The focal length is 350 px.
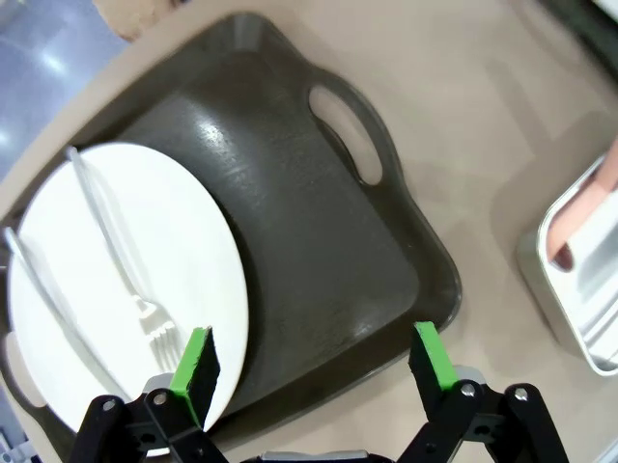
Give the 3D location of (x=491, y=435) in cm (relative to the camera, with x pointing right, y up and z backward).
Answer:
(5.8, -6.3, -8.8)

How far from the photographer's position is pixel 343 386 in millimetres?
205

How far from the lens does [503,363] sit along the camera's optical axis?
21.8cm

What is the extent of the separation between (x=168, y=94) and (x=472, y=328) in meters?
0.30

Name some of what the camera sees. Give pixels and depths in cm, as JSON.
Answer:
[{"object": "white plate", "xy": [183, 246], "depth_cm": 23.3}]

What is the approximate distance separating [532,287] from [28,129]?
2.00 m

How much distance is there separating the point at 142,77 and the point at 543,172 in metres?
0.33

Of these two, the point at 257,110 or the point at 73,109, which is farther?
the point at 73,109

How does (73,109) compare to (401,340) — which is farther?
(73,109)

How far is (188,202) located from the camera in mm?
234

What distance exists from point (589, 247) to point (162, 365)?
309mm

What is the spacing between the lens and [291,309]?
0.24 metres

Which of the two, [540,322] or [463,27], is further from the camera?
[463,27]

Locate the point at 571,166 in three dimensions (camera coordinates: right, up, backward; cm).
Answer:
(21.4, 5.7, -22.5)

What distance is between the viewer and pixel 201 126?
0.26 metres

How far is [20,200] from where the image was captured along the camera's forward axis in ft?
0.84

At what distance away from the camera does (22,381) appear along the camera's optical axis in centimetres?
26.5

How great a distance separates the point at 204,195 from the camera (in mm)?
231
